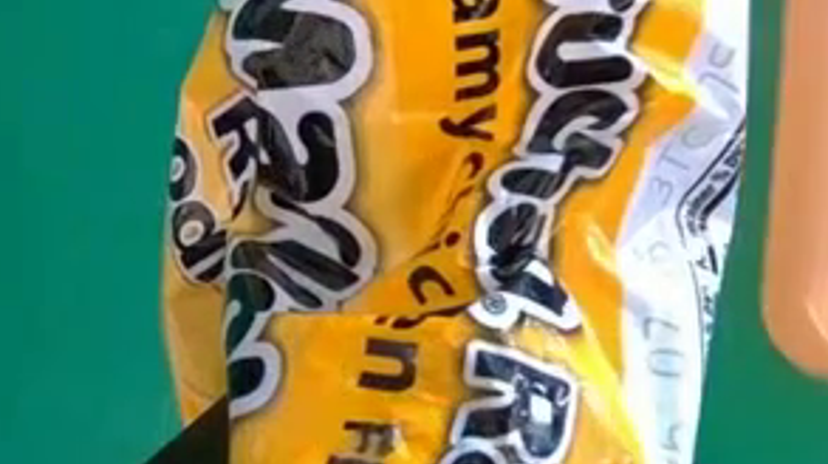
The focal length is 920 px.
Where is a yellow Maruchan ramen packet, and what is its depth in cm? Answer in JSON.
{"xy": [456, 171], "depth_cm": 7.3}
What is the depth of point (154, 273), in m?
0.28
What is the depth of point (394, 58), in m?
0.07
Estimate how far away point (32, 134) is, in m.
0.30
